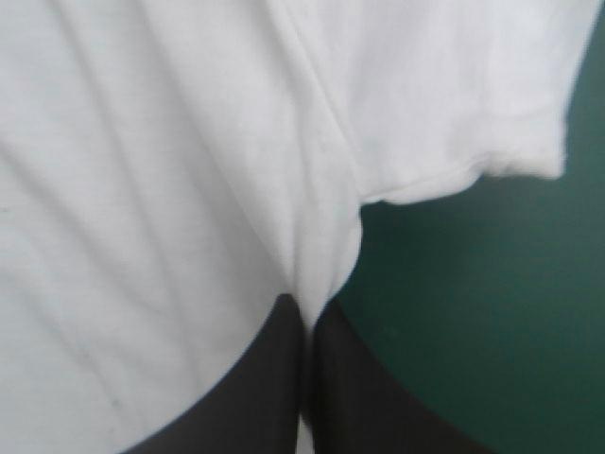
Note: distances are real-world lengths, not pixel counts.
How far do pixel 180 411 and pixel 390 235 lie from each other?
0.12 meters

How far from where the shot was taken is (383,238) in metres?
0.18

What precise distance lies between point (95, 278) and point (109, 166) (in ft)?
0.16

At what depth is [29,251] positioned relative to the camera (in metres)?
0.20

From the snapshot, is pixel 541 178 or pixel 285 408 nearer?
pixel 285 408

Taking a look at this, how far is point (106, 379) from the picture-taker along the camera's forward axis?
20.6 cm

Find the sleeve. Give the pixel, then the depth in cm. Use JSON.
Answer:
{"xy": [454, 94], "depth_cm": 15.7}

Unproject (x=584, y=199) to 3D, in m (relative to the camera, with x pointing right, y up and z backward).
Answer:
(0.100, 0.002, -0.166)

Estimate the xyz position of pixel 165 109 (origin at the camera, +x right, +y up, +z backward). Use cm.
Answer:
(-5.1, 3.6, -17.7)

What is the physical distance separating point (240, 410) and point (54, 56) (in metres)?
0.17

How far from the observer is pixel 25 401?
0.711 feet

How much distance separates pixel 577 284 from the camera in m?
0.17

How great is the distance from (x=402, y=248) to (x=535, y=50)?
0.08m

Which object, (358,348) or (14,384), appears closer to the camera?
(358,348)

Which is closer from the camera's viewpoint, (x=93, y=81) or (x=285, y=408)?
(x=285, y=408)

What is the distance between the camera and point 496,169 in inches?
6.42

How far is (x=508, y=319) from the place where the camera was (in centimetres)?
18.0

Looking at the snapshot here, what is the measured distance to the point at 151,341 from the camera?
198 millimetres
